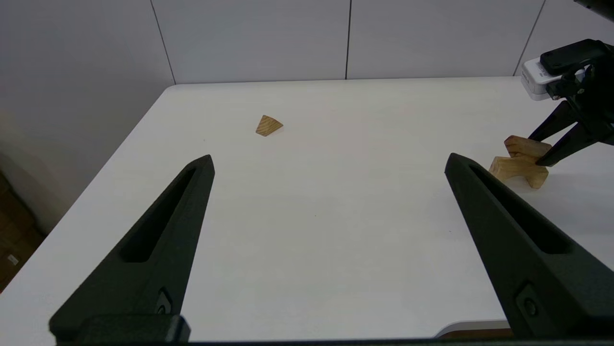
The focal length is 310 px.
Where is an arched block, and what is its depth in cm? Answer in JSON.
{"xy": [514, 169], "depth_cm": 40.4}
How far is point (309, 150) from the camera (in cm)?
49.6
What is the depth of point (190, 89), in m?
0.69
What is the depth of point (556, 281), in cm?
6.8
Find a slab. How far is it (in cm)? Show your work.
Location: (524, 145)
Opposite edges: (504, 144), (545, 154)
Apparent size = sqrt((545 - 504)**2 + (154 - 144)**2) = 42 px
Real size ~ 5.0 cm
Distance from the camera = focal length * real size / apparent size = 310 * 5.0 / 42 = 36.9 cm
